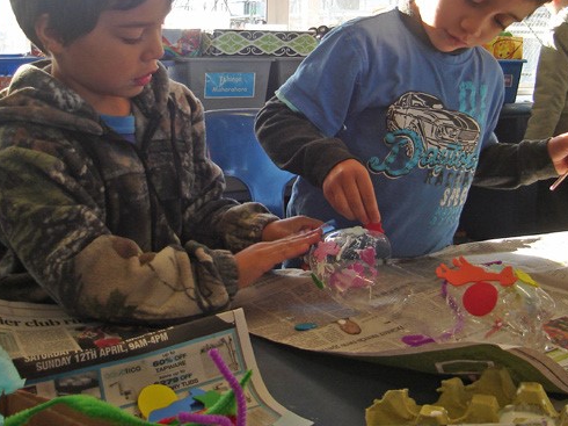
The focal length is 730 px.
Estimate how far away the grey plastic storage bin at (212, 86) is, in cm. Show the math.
Edge pixels: (163, 62), (272, 62)
True size ~ 30.3 cm
Size in pixels = 272 - 163 = 109 px
Depth = focal length * true size / size in pixels = 730 * 30.3 / 109 = 202.9 cm
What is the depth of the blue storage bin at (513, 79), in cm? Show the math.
Edge pixels: (507, 59), (513, 103)
True size ~ 16.5 cm
Size in pixels = sqrt((513 - 507)**2 + (103 - 59)**2) = 44 px
Depth = focal length * true size / size in pixels = 730 * 16.5 / 44 = 273.8 cm
